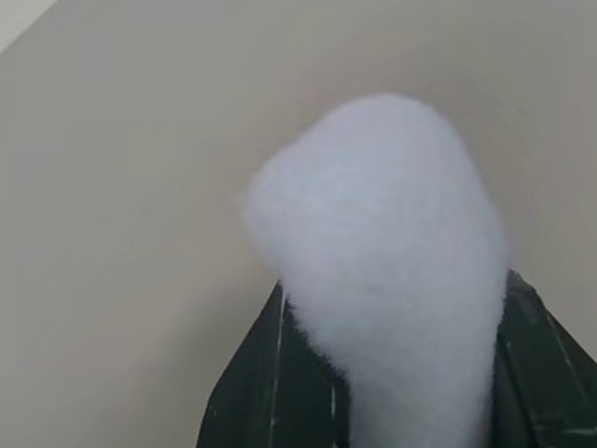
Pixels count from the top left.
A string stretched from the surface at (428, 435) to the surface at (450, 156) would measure 3 centimetres.
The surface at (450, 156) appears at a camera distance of 8 centimetres.
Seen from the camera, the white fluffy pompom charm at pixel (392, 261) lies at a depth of 7 centimetres.
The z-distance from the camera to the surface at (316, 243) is 7 centimetres.
